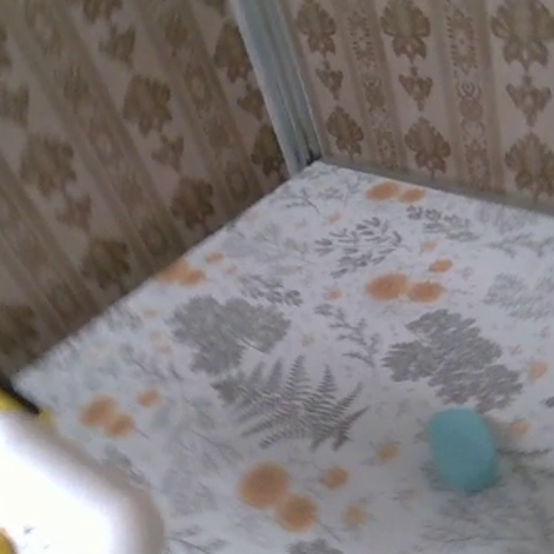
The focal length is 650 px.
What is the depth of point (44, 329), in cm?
80.5
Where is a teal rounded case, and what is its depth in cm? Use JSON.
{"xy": [464, 453], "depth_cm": 43.5}
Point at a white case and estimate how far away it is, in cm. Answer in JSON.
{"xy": [60, 518], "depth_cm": 15.4}
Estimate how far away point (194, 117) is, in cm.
82.5
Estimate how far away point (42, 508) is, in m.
0.155
